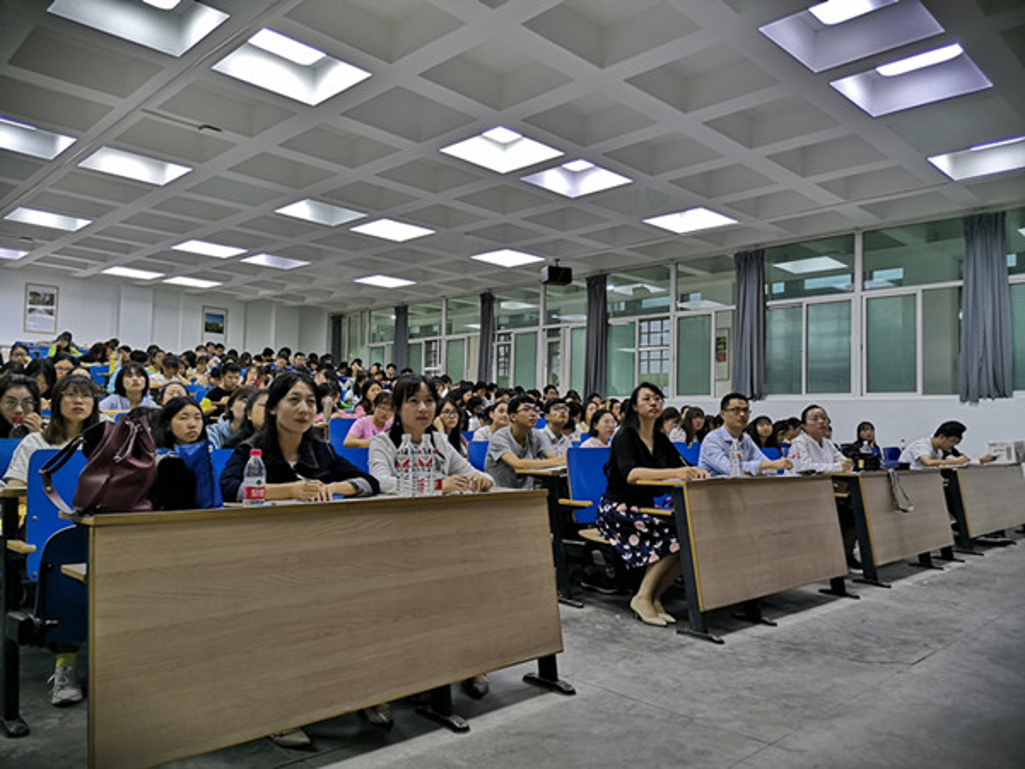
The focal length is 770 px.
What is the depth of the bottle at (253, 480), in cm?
224.8
